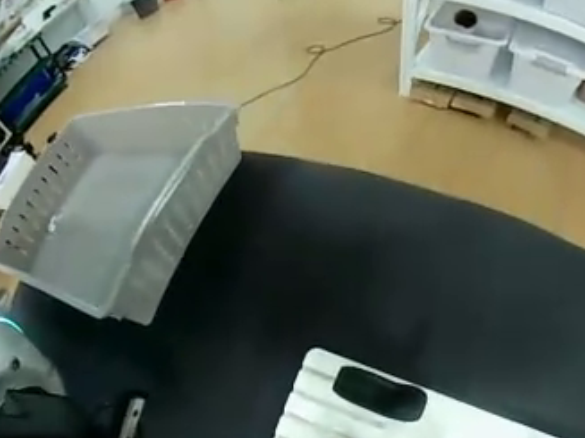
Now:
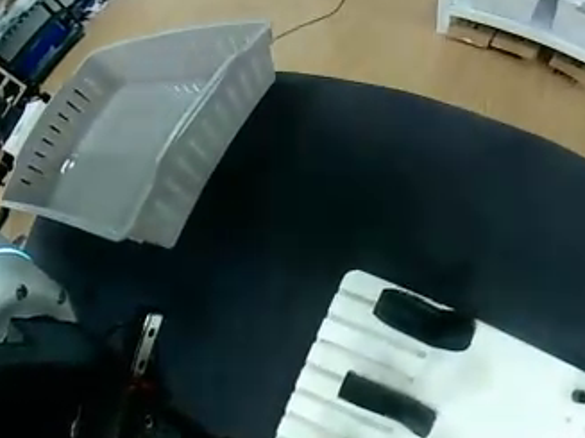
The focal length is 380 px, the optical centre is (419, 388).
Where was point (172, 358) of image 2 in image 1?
[153, 434]
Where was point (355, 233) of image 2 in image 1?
[315, 311]
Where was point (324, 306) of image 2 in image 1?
[290, 382]
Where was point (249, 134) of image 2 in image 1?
[218, 215]
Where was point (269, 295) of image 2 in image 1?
[239, 372]
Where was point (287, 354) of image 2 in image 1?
[257, 428]
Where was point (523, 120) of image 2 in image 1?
[482, 180]
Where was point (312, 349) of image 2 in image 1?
[280, 422]
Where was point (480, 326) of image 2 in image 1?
[432, 396]
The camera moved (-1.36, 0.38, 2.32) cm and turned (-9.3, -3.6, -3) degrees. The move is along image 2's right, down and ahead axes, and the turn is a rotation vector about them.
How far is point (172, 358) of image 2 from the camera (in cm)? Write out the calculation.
In image 1: (153, 434)
Lens distortion: too large to triangulate
Depth by eye ≈ 27.1 cm
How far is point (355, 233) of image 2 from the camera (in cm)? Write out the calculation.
In image 1: (315, 311)
Lens distortion: too large to triangulate
Depth by eye ≈ 27.4 cm
